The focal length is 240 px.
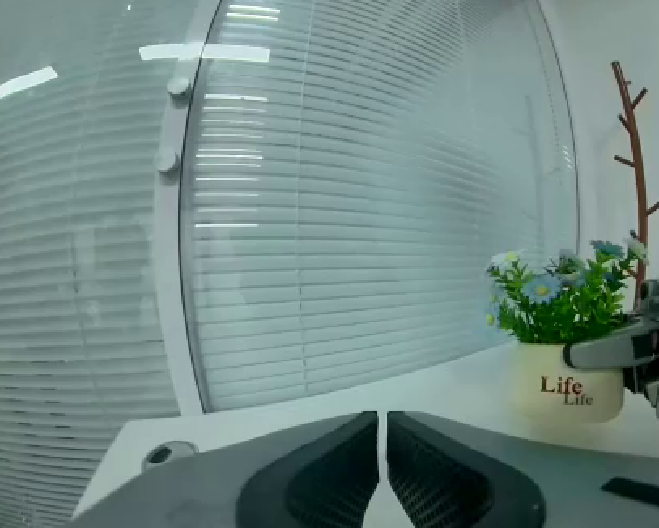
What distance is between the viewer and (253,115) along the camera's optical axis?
310 millimetres

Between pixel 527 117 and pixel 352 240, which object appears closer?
pixel 352 240

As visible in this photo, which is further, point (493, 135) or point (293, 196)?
point (493, 135)

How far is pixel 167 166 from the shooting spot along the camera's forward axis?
11.03 inches

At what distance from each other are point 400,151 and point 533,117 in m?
0.50

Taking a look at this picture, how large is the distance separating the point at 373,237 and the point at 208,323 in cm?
26.1

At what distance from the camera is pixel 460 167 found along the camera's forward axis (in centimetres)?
41.3

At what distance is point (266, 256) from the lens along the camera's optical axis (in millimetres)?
326

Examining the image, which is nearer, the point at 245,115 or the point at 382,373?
the point at 245,115

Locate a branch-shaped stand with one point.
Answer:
[637,154]

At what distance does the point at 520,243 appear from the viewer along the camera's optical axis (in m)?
0.48

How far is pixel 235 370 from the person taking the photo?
1.043ft

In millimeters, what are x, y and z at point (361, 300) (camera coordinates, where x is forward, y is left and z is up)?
(368, -49, -56)

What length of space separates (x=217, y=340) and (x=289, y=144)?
0.910 ft

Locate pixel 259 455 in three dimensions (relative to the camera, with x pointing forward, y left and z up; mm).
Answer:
(62, 24, -57)

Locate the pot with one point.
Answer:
[567,386]

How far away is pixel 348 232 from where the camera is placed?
356mm

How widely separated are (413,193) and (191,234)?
1.085ft

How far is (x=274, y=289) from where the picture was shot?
33.0 cm
